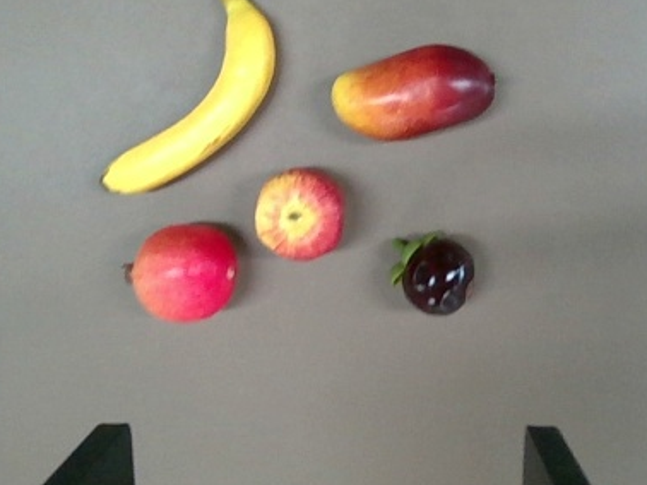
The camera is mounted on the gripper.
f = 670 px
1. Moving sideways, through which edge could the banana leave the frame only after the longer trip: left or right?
right
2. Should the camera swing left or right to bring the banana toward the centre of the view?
left
